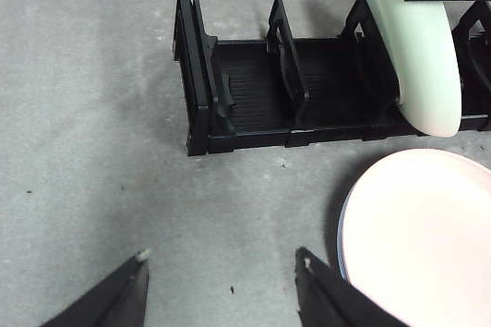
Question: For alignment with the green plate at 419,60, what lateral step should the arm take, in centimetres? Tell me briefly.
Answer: About 13.0 cm to the right.

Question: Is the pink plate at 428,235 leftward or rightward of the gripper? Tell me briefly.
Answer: Right for the pink plate at 428,235.

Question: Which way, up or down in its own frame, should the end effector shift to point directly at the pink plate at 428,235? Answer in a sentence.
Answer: You'd move down.

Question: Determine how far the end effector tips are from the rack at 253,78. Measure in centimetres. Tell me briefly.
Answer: 31.3 cm away.

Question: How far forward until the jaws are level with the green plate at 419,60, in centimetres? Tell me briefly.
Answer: 18.2 cm.

